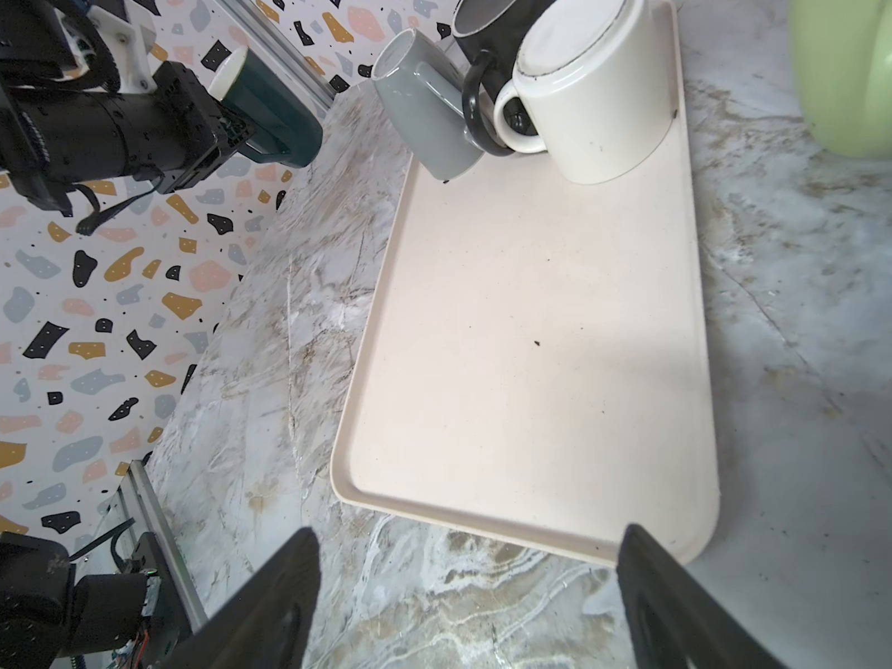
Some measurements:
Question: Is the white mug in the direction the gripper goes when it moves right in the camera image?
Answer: yes

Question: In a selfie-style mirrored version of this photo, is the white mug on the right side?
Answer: no

